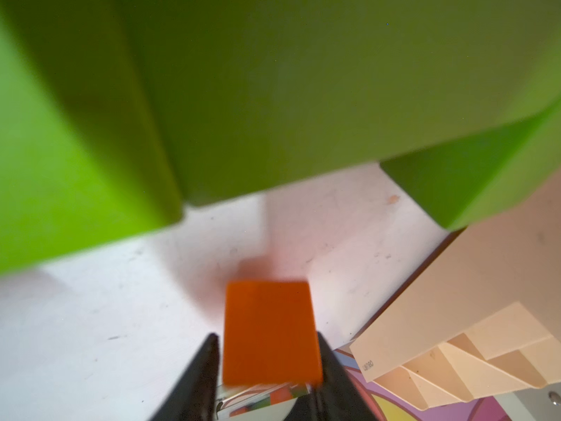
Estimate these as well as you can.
1. Please estimate the fingertips' distance from the small orange rectangular painted block @ <270, 320>.
My estimate: 21 millimetres.
